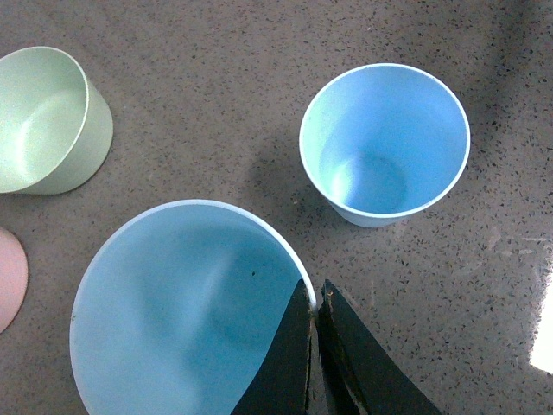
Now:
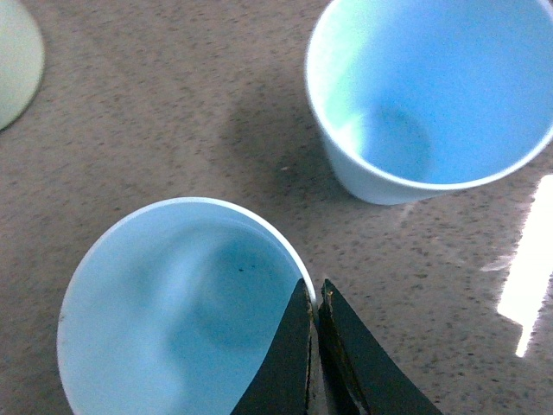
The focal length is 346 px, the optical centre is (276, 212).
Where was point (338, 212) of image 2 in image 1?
[337, 234]
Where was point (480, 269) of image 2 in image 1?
[451, 274]
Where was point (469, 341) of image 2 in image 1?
[445, 332]
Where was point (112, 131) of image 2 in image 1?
[163, 180]
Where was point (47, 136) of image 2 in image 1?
[115, 186]
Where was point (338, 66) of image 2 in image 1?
[325, 131]
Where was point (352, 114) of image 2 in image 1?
[342, 160]
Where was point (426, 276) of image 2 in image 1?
[408, 281]
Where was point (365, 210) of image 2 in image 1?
[358, 232]
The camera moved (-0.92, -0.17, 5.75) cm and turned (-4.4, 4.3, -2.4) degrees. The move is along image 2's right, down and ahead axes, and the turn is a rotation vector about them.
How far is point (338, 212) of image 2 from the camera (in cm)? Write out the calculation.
Match in image 1: (337, 234)
Lens distortion: small
Without the rotation = (337, 234) rotated by (4.4, -4.3, 2.4) degrees = (310, 209)
Parallax in x = 310 − 338 = -28 px
Pixels from centre = 310 − 276 = 34 px
Depth = (focal length × move right − pixels from centre × move ahead) / parallax = (346 × (-0.92) − 34 × 5.75) / (-28) = (-318.32 − 195.5) / (-28) = -513.82 / (-28) = 18.4 cm
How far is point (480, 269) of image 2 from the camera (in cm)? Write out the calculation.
Match in image 1: (451, 274)
Lens distortion: small
Without the rotation = (451, 274) rotated by (4.4, -4.3, 2.4) degrees = (416, 252)
Parallax in x = 416 − 480 = -64 px
Pixels from centre = 416 − 276 = 140 px
Depth = (focal length × move right − pixels from centre × move ahead) / parallax = (346 × (-0.92) − 140 × 5.75) / (-64) = (-318.32 − 805) / (-64) = -1123.32 / (-64) = 17.6 cm
